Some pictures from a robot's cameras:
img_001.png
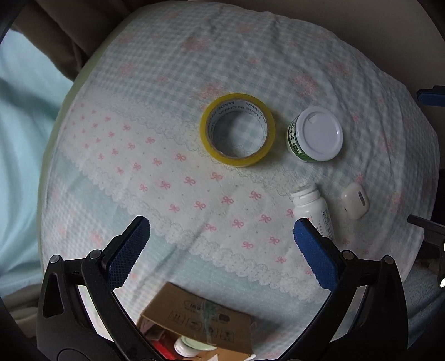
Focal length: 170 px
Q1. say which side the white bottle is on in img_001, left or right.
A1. right

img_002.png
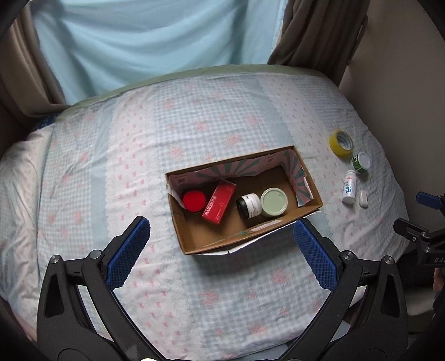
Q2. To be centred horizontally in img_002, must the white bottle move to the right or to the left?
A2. left

